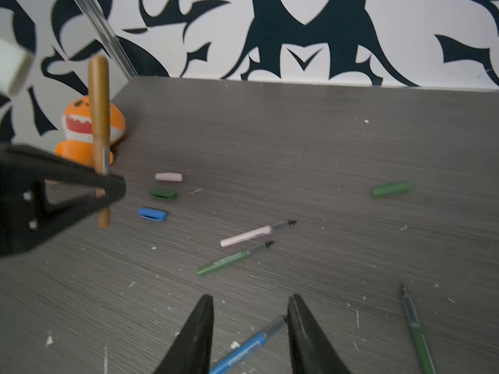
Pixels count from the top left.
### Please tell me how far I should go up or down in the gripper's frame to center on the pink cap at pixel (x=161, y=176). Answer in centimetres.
11.4 centimetres down

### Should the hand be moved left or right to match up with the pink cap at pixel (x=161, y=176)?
left

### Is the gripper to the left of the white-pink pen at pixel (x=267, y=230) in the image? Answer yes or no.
yes

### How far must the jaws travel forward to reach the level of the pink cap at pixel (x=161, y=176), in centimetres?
roughly 34.7 centimetres

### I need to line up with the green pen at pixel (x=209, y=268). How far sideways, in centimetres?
6.0 centimetres left

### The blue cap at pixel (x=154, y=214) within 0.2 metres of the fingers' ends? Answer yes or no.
no

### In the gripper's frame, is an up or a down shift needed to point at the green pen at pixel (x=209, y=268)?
down

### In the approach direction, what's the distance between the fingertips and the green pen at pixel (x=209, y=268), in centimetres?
roughly 17.8 centimetres

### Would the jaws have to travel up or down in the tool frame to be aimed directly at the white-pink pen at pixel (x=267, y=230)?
down

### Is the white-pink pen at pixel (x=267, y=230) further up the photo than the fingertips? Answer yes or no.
yes

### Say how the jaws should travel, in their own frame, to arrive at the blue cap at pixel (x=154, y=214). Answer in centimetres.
17.2 centimetres left; 14.9 centimetres down; 27.2 centimetres forward

